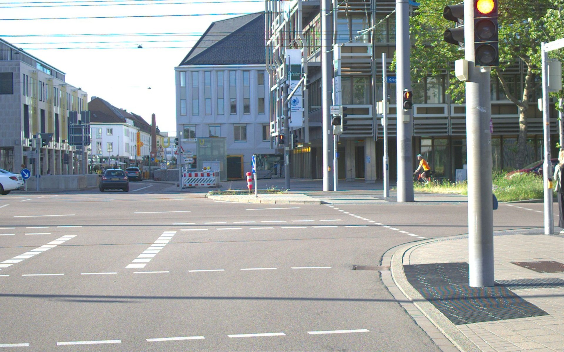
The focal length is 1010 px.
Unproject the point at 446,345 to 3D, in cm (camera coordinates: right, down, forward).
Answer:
(136, 140, 819)

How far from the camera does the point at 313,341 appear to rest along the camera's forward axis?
8.33 metres

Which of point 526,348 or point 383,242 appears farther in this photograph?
point 383,242

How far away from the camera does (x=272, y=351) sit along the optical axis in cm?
790

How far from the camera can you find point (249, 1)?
3431 cm

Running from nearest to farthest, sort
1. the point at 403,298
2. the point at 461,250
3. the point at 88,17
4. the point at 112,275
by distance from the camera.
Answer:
the point at 403,298 < the point at 112,275 < the point at 461,250 < the point at 88,17

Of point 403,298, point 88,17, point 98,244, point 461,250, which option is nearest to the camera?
point 403,298

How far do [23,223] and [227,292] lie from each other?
12.8 meters

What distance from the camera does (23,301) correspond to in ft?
34.3

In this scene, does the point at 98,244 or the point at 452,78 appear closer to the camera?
the point at 98,244

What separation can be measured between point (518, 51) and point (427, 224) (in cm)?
3663

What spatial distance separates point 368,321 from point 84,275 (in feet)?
15.8

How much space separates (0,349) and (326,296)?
3.97 meters

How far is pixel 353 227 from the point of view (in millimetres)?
21195

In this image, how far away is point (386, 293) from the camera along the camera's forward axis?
1124 centimetres

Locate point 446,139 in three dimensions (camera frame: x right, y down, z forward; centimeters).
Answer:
(1163, -232, 7061)

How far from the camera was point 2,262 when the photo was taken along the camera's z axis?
14.4 meters

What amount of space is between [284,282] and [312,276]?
0.75 metres

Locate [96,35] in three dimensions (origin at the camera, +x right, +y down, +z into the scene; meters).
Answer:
(-6.13, -4.53, 33.61)

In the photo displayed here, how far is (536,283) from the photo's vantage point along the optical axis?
38.2 feet

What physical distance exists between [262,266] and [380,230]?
726 cm

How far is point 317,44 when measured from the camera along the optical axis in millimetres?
67003

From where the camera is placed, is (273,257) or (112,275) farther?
(273,257)
